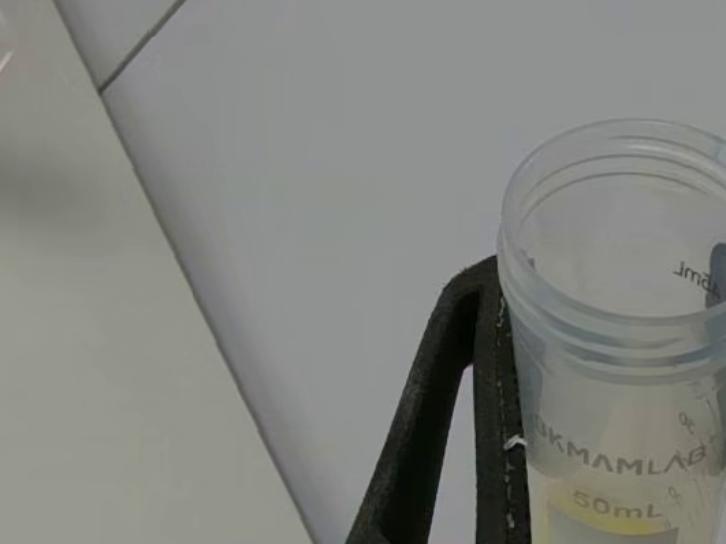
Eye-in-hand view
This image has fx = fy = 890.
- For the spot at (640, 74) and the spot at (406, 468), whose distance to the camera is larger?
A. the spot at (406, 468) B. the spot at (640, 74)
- B.
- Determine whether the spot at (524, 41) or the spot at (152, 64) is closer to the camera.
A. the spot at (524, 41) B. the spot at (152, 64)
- A.
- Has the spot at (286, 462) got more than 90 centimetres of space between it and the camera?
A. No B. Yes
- A.
